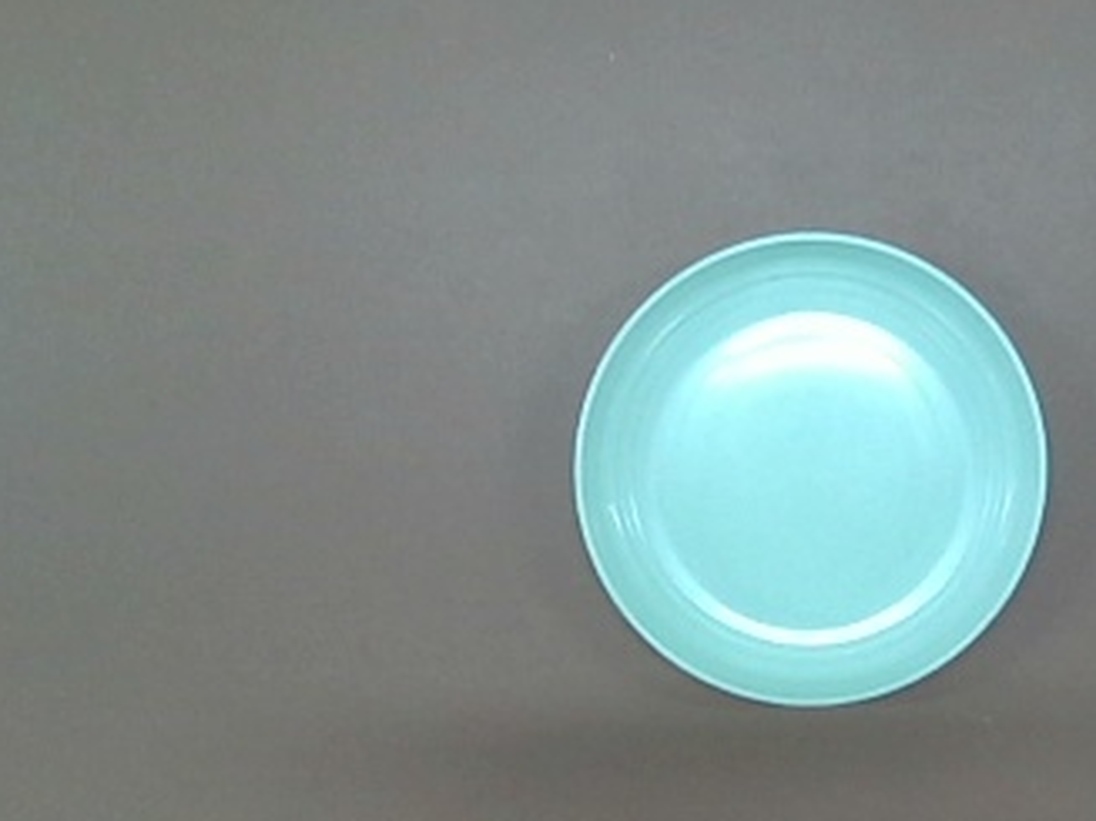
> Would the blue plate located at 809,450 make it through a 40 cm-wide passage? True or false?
True.
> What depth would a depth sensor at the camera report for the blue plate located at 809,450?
About 56.4 cm from the camera.
